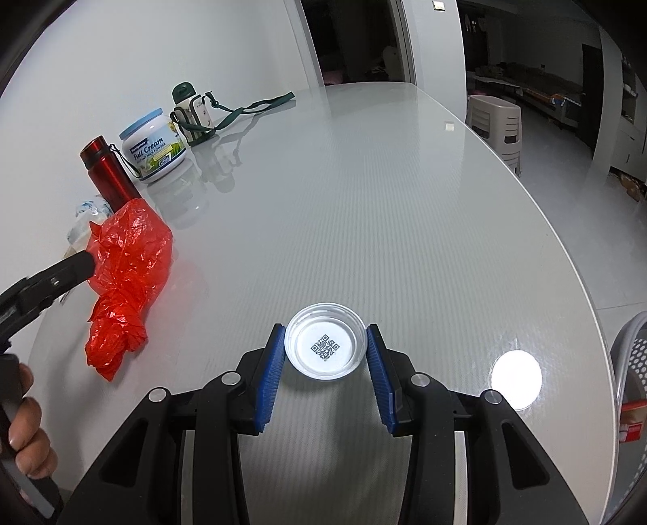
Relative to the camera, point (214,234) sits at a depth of 23.4 cm.
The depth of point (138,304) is 16.1 cm.
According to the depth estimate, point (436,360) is 11.6 cm from the camera.
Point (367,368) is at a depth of 12.3 cm.
